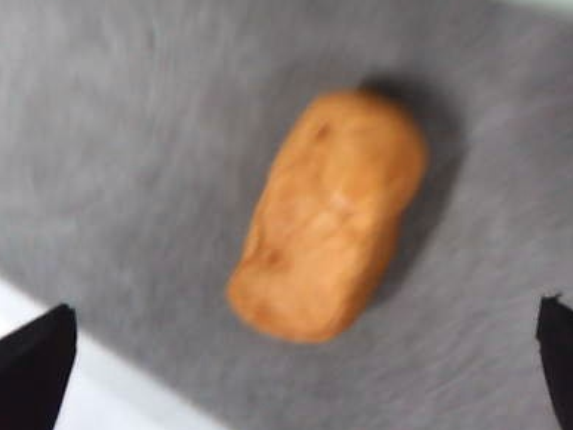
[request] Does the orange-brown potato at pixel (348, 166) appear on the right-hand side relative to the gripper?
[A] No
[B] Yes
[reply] [B] Yes
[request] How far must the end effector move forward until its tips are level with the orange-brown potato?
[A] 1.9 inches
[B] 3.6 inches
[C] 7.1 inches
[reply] [B] 3.6 inches
